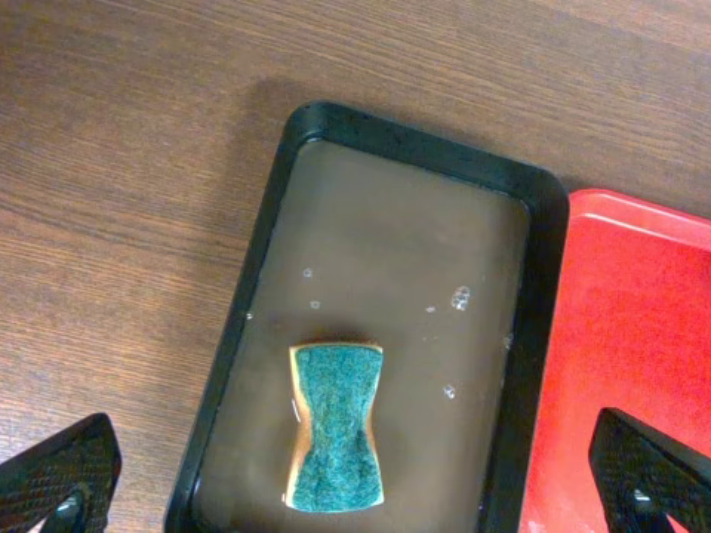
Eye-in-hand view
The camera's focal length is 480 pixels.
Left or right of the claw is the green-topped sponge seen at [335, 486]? left
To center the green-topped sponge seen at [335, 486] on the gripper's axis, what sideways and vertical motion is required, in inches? left: 0.5 inches, then down: 6.0 inches
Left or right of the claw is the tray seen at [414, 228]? right
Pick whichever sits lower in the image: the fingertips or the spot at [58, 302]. the fingertips
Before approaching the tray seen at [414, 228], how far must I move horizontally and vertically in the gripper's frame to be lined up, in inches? right: 1.4 inches, then down: 1.9 inches
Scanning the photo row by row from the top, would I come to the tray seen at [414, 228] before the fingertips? yes
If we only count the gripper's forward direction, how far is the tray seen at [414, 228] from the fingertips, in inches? ~9.3 inches
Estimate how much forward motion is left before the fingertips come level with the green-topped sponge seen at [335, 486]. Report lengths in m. ~0.114 metres
